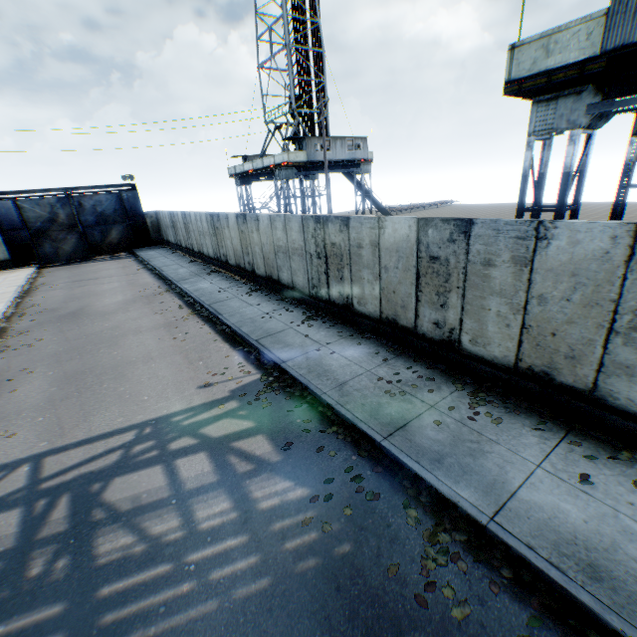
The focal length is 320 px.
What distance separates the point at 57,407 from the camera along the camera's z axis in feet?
25.9

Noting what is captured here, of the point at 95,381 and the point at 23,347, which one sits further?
the point at 23,347

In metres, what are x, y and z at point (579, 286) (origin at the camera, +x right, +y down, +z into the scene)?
(4.18, -0.52, 5.10)

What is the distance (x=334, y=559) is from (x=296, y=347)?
572 centimetres

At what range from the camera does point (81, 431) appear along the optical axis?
697 cm

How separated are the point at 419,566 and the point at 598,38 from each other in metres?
10.3

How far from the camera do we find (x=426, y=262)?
7.36 meters

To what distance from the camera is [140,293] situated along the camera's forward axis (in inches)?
678

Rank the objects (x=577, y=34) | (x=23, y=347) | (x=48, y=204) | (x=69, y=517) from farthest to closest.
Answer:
(x=48, y=204), (x=23, y=347), (x=577, y=34), (x=69, y=517)

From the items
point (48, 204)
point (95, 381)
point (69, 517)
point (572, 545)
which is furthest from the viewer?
point (48, 204)

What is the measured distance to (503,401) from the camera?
633cm

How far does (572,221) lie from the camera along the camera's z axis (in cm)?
498

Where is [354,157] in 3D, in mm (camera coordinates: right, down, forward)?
(3349, -14817, 29359)

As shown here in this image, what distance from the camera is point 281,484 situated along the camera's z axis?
5277 millimetres

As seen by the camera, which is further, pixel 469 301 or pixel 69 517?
pixel 469 301

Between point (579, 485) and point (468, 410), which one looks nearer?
point (579, 485)

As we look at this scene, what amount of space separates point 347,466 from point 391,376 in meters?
2.65

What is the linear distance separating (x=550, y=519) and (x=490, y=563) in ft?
3.41

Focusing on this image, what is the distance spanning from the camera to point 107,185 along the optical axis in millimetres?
30250

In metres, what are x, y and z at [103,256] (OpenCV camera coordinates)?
(-21.07, -6.08, 31.14)

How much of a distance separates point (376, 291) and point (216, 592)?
7.17 m

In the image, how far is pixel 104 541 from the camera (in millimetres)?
4629

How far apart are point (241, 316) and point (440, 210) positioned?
39756 millimetres
